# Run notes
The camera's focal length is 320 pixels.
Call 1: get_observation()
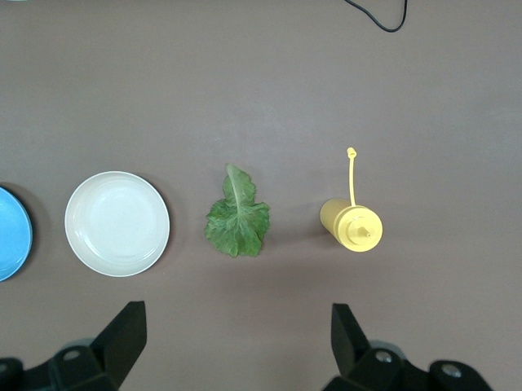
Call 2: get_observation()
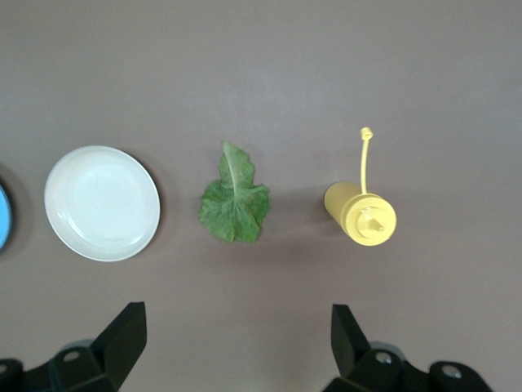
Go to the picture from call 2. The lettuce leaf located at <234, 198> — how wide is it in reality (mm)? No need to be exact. Close to 109 mm.
